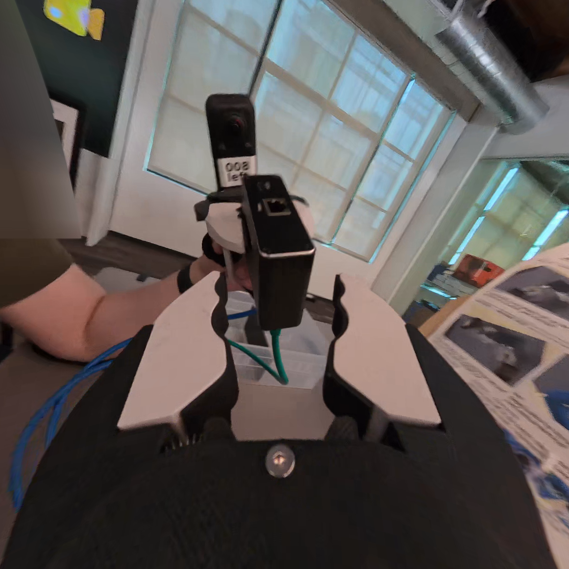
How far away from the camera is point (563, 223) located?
426.6cm

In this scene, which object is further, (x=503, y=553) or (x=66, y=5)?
(x=66, y=5)

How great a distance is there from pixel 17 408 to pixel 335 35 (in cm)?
344.2

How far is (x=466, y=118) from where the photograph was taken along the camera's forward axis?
3.023 m

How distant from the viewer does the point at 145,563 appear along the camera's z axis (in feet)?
0.124

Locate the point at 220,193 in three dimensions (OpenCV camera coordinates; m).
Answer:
(-0.063, -0.090, 0.246)

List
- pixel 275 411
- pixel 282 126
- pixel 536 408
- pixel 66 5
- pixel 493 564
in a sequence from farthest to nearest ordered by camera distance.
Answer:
pixel 282 126 > pixel 66 5 > pixel 275 411 > pixel 536 408 > pixel 493 564

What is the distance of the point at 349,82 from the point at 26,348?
3354 mm

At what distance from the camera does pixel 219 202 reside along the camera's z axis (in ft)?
0.763

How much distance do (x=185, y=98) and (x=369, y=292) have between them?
9.890 ft

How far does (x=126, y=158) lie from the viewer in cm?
235.7

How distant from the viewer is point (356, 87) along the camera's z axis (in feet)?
8.776

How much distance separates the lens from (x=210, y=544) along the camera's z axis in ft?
0.130

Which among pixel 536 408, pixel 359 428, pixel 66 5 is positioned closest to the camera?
pixel 359 428

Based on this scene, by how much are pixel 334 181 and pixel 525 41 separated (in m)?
2.197

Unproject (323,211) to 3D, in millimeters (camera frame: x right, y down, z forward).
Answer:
(494, -920, 3137)

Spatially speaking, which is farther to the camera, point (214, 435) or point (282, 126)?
point (282, 126)

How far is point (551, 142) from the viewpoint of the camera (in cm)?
234.9

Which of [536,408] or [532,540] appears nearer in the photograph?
[532,540]

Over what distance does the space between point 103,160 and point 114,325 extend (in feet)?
7.621

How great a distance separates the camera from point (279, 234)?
5.08 inches

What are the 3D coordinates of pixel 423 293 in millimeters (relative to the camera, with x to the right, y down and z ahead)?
(2112, 141, 3774)

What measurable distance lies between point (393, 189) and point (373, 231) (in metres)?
0.565
